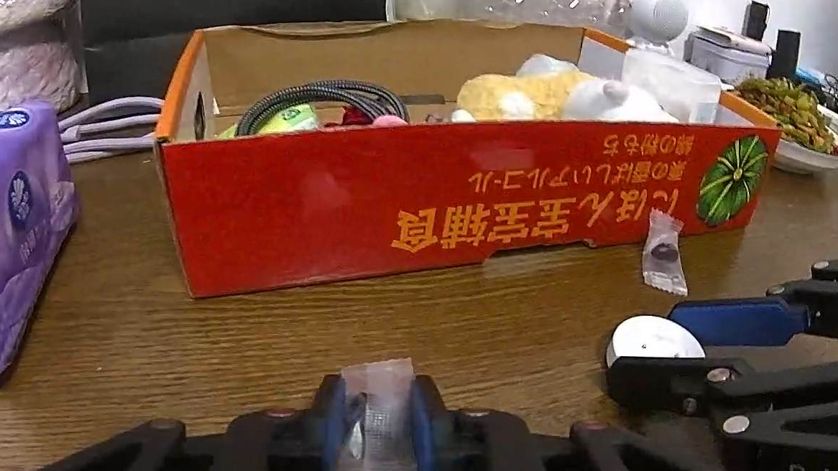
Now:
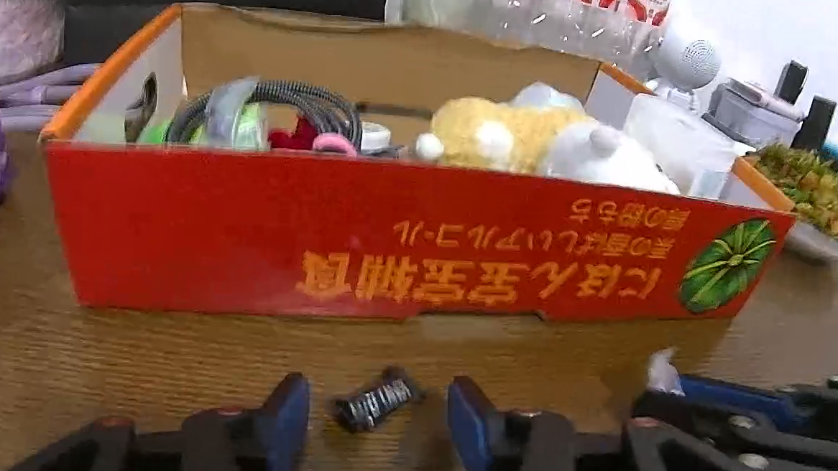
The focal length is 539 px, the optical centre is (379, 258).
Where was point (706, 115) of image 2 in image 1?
[685, 61]
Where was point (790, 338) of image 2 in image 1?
[798, 238]
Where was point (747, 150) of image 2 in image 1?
[726, 88]
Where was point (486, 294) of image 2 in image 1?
[546, 228]
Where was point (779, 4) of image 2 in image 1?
out of view
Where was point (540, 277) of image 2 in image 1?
[586, 208]
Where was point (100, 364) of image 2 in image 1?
[230, 342]
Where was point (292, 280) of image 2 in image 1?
[386, 240]
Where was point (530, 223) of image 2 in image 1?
[574, 161]
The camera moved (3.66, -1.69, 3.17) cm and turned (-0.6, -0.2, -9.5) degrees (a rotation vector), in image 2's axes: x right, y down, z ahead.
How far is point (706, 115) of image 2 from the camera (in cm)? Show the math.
Match in image 1: (685, 61)
Lens distortion: too large to triangulate
Depth by eye ≈ 58.0 cm
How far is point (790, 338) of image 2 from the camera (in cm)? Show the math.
Match in image 1: (798, 238)
Lens distortion: too large to triangulate
Depth by eye ≈ 24.7 cm
